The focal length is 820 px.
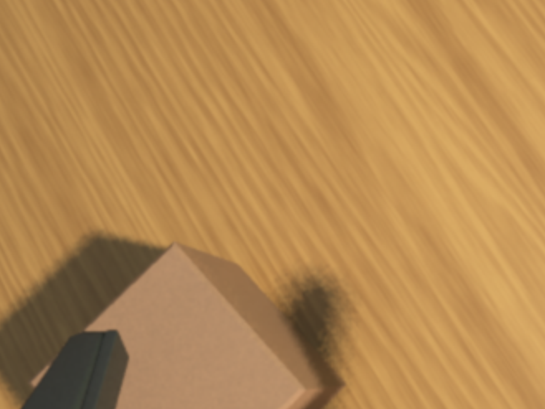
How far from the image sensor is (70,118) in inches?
10.64

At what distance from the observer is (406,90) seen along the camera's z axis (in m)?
0.240

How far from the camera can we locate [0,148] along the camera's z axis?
27.5 cm

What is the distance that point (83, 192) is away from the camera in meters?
0.264

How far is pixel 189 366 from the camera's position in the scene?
0.633 feet

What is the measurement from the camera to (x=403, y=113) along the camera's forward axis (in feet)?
0.785
